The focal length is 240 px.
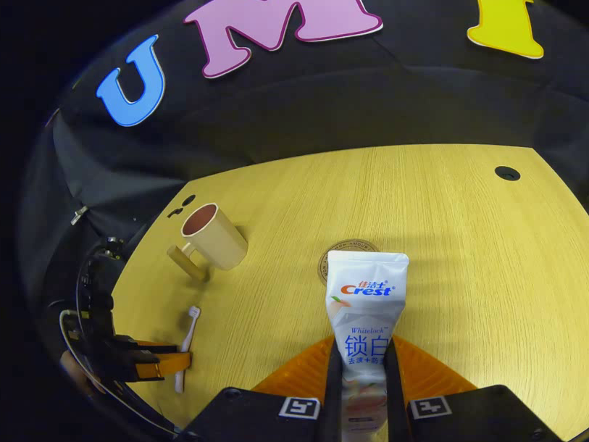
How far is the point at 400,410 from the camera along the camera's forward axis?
52mm

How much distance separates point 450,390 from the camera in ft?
0.180

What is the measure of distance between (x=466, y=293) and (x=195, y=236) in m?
0.385

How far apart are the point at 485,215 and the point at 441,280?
0.527 feet

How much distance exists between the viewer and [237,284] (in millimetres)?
366

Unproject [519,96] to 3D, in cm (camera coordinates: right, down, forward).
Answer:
(41.9, -32.0, 24.2)

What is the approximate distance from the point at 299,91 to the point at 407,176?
306 mm

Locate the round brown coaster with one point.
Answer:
(357,246)

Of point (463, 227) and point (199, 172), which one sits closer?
point (463, 227)

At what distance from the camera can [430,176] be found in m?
0.398

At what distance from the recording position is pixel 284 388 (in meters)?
0.079

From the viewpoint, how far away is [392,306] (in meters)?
0.100

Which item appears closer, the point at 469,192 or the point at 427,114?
the point at 469,192

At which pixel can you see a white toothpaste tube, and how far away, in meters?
(364, 319), 0.104 meters

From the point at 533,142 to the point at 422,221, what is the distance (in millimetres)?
424

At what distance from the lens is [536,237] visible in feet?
0.678

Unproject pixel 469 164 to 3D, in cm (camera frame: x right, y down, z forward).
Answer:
(35.7, -15.0, 38.3)

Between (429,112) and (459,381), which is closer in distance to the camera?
(459,381)

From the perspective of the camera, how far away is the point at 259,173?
645mm
